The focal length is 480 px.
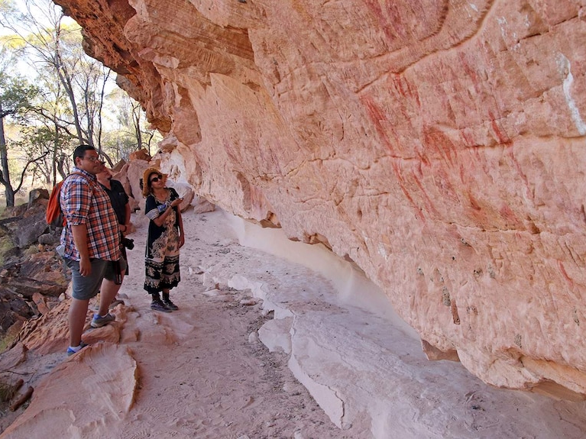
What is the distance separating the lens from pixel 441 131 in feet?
6.82

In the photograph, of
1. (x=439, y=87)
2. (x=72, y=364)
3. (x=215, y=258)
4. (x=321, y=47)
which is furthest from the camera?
(x=215, y=258)

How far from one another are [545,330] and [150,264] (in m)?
3.48

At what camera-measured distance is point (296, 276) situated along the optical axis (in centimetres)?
595

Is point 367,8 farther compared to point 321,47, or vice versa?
point 321,47

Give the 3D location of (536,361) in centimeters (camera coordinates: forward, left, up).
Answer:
(216, -112, -65)

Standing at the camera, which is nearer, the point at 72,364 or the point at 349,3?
the point at 349,3

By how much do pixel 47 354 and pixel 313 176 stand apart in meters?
2.47

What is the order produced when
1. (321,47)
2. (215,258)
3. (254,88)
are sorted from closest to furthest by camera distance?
(321,47) < (254,88) < (215,258)

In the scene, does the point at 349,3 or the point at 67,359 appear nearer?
the point at 349,3

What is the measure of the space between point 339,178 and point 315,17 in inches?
49.2

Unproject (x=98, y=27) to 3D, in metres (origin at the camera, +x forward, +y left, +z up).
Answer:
(8.96, 3.60, 3.55)

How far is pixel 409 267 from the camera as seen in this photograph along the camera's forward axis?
293 cm

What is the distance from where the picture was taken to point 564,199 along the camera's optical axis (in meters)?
1.61

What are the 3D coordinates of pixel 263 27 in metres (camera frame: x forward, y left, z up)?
(3.08, 0.19, 1.23)

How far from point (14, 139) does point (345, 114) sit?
92.0 ft

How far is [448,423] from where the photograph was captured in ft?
8.51

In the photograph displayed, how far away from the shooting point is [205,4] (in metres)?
3.22

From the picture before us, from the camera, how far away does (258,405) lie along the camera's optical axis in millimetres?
3171

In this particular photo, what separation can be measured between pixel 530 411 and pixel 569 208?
1.56m

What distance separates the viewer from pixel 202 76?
466 centimetres

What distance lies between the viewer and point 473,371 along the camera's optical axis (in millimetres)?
2520

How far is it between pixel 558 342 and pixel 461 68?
3.84ft
